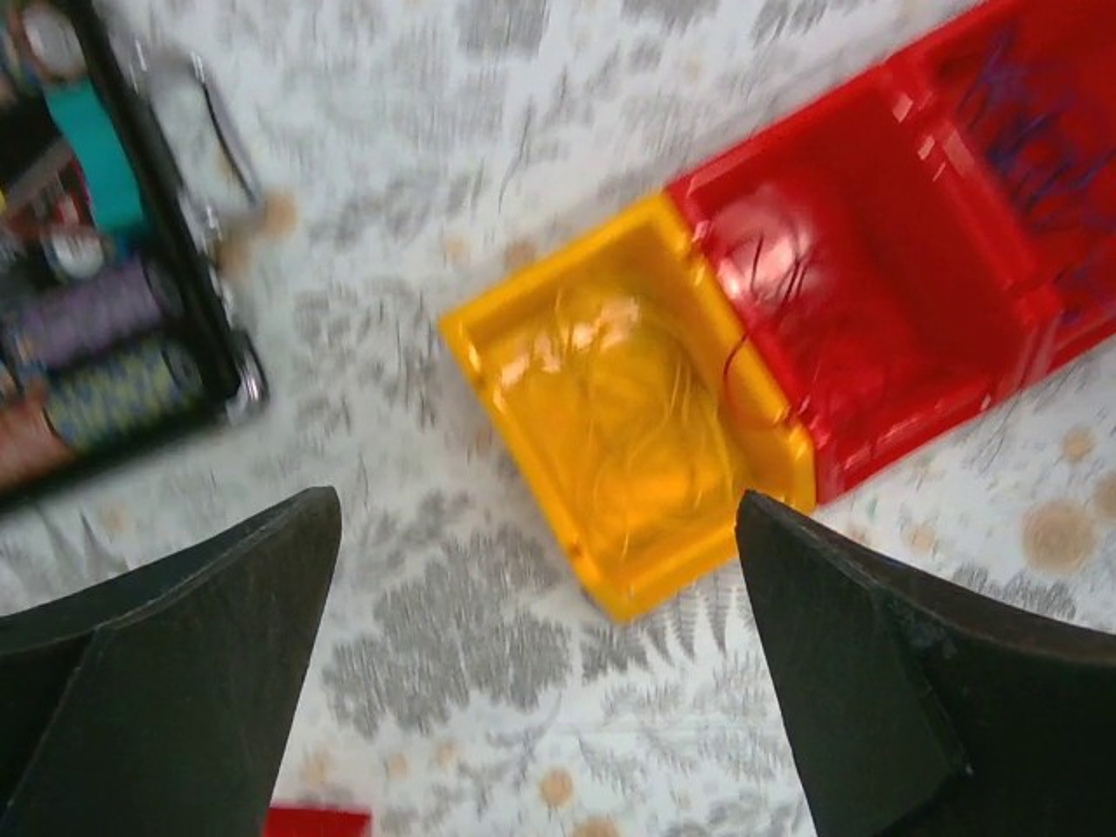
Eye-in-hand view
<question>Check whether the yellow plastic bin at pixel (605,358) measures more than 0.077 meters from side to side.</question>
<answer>yes</answer>
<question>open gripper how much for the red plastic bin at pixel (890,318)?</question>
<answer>0.115 meters</answer>
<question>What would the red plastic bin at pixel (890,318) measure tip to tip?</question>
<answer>0.176 meters</answer>
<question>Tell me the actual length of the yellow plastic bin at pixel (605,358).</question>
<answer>0.177 meters</answer>
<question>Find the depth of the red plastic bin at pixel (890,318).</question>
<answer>0.382 meters</answer>
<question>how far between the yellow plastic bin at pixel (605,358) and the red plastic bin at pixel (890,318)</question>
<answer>0.161 meters</answer>
